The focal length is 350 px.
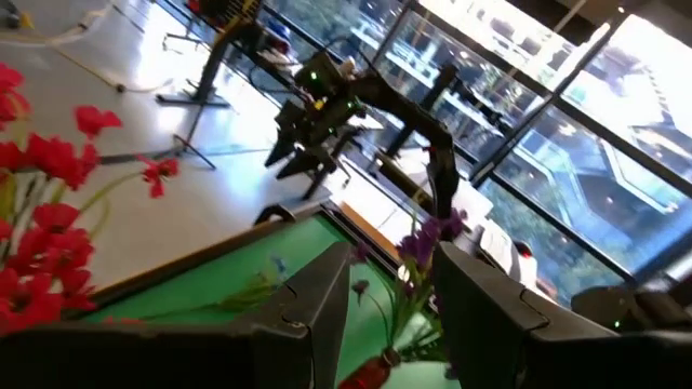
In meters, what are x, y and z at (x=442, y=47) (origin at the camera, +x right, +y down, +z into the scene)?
(0.834, -1.349, 3.106)

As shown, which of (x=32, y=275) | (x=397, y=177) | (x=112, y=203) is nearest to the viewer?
(x=32, y=275)

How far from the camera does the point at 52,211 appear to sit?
190 millimetres

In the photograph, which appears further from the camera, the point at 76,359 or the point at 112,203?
the point at 112,203

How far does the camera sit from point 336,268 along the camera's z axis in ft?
0.29

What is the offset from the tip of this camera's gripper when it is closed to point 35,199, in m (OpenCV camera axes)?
(-0.213, -0.018, 0.114)

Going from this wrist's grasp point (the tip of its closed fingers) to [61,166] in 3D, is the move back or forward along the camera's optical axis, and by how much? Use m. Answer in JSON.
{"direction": "forward", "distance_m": 0.119}

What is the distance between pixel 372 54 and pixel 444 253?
353.6 centimetres

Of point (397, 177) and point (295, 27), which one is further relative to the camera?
point (295, 27)

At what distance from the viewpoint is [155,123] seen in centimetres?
233.5

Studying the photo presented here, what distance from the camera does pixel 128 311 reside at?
0.48 meters

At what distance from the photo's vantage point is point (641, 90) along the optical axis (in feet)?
8.95

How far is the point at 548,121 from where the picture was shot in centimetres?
302.3

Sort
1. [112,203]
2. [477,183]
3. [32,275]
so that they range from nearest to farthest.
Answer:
[32,275] → [112,203] → [477,183]

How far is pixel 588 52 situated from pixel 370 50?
1807mm

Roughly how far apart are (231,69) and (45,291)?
409.5 centimetres

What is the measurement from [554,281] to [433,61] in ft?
7.80

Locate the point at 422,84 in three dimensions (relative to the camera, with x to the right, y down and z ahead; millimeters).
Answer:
(682, -1061, 3267)

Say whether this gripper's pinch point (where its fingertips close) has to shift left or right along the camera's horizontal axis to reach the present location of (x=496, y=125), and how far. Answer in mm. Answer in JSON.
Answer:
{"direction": "right", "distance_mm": 1281}

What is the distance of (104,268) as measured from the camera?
4.601 feet

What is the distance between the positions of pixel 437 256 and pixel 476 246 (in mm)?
1255

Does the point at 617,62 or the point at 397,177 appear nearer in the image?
the point at 397,177

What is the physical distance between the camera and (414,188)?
1.23 m

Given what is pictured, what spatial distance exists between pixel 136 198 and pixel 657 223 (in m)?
3.89

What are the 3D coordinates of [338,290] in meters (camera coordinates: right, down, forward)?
(-0.003, 0.024, 0.089)

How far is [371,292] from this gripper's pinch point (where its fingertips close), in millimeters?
762

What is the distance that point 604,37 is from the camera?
264.4cm
